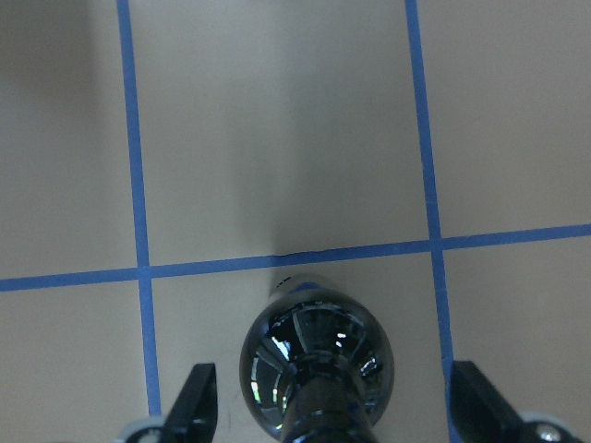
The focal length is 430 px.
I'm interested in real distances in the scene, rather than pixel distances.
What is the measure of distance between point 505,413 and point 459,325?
0.830 feet

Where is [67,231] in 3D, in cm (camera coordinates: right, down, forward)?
(-18.9, 0.9, 34.9)

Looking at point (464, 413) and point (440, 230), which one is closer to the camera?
point (464, 413)

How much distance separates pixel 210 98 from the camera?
0.356 metres

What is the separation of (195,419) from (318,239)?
0.791 feet

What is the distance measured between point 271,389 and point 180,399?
63 millimetres

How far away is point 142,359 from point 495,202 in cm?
31.8

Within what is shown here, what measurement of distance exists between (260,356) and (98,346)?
219mm

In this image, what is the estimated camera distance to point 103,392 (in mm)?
344

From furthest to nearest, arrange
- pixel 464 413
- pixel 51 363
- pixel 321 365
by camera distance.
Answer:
pixel 51 363
pixel 321 365
pixel 464 413

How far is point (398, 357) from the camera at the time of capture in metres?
0.350

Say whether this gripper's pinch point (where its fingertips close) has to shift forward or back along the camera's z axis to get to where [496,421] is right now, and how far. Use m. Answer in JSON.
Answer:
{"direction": "back", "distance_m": 0.047}

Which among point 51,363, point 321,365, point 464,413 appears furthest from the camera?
point 51,363

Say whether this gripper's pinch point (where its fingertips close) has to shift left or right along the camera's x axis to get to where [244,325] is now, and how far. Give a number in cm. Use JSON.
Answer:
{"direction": "left", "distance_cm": 5.7}

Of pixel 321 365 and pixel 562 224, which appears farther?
pixel 562 224

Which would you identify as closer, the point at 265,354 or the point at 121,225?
the point at 265,354

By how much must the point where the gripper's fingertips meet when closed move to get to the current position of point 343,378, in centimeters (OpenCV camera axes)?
(0.5, 0.0, -0.3)

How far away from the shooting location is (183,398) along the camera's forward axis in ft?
0.410

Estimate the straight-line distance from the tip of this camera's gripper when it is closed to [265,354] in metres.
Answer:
0.037

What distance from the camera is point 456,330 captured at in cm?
35.2

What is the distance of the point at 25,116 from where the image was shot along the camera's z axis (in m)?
0.352

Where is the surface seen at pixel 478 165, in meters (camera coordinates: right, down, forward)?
(0.150, -0.046, 0.358)

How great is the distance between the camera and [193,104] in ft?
1.166

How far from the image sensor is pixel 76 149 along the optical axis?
0.351 metres

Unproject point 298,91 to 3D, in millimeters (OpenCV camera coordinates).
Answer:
(-1, -108, 358)

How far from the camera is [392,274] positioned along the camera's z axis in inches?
13.90

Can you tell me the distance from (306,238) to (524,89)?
8.86 inches
